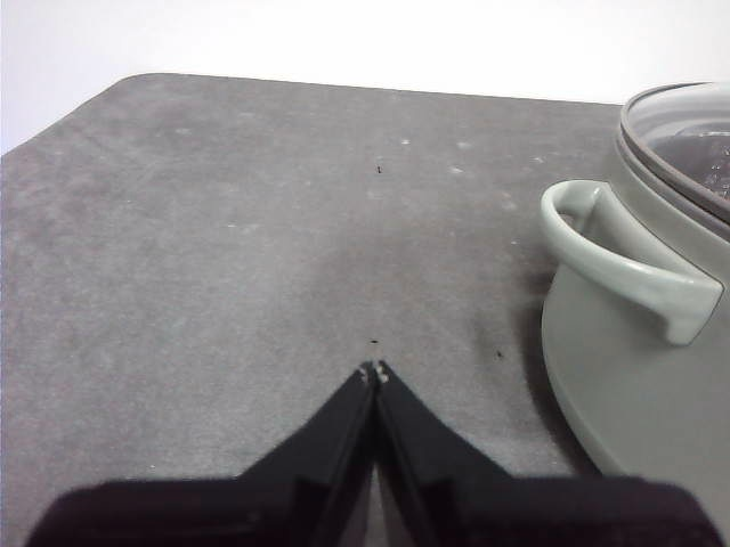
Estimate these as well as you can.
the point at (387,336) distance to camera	30.9 centimetres.
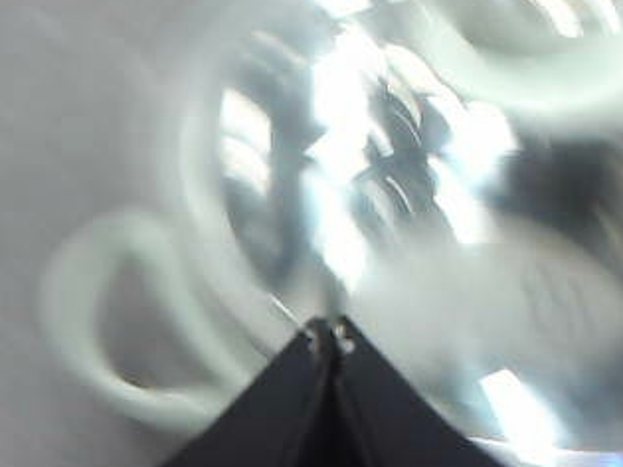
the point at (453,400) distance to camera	36.0 centimetres.
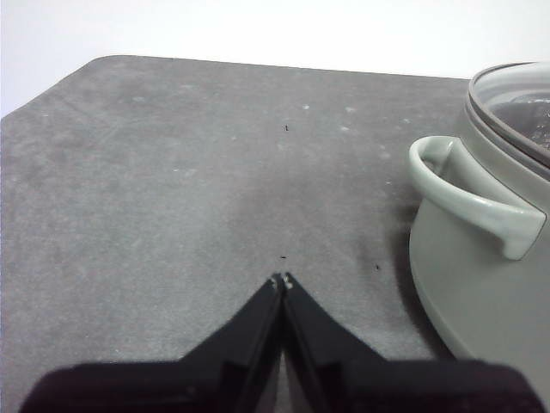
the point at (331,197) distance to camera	37.9 centimetres.
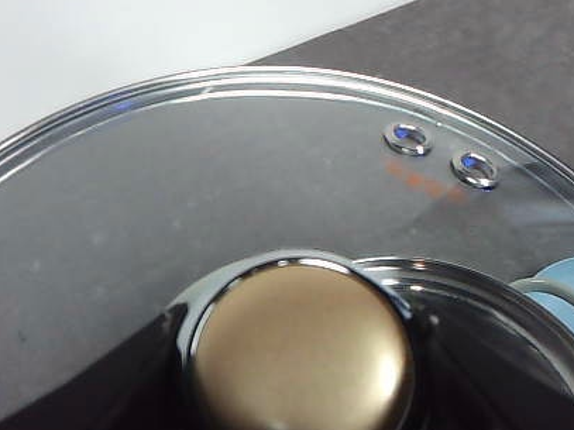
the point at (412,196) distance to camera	20.4 centimetres.
